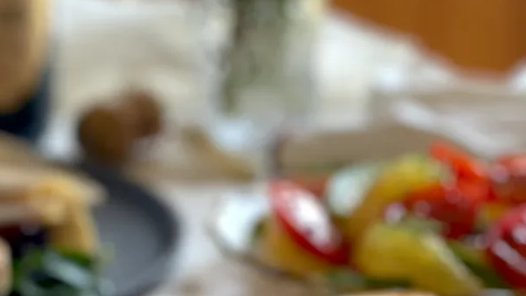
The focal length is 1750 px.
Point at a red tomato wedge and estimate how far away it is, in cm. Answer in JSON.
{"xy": [307, 222], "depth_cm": 79.6}
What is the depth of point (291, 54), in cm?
99.6
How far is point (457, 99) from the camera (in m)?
0.95
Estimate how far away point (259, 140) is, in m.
1.03
